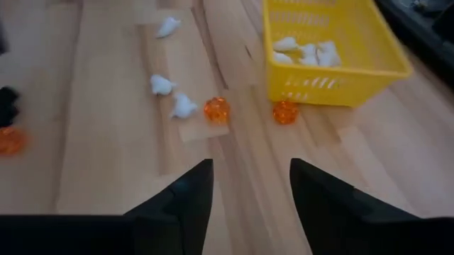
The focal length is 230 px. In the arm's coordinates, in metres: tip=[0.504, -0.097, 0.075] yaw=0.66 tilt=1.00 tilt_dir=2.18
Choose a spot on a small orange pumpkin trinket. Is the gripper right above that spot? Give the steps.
Small orange pumpkin trinket: at (216, 109)
Spot straight below the gripper: (235, 213)
Offset right in the picture: about -0.018 m
Offset up in the picture: about 0.086 m
Picture right, in the arm's axes = (cos(yaw), sin(yaw)) = (cos(0.66), sin(0.66)) = (0.790, 0.613)
Picture up, in the arm's axes = (-sin(yaw), cos(yaw)) = (-0.613, 0.790)
Move = offset right * picture right + offset up * picture up = -0.018 * (0.790, 0.613) + 0.086 * (-0.613, 0.790) = (-0.067, 0.057) m
New position = tip + move = (0.504, -0.097) + (-0.067, 0.057) = (0.437, -0.040) m
Distance to move = sqrt((-0.067)^2 + 0.057^2) = 0.088 m
Lined up (within 0.02 m)? 0.088 >= 0.02, so no
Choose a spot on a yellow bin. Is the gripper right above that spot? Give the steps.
Yellow bin: at (342, 21)
Spot straight below the gripper: (235, 213)
Offset right in the picture: about 0.124 m
Offset up in the picture: about 0.211 m
Picture right, in the arm's axes = (cos(yaw), sin(yaw)) = (cos(0.66), sin(0.66)) = (0.790, 0.613)
Picture up, in the arm's axes = (-sin(yaw), cos(yaw)) = (-0.613, 0.790)
Move = offset right * picture right + offset up * picture up = 0.124 * (0.790, 0.613) + 0.211 * (-0.613, 0.790) = (-0.031, 0.243) m
New position = tip + move = (0.504, -0.097) + (-0.031, 0.243) = (0.473, 0.146) m
Distance to move = sqrt((-0.031)^2 + 0.243^2) = 0.245 m
Lined up (within 0.02 m)? 0.245 >= 0.02, so no
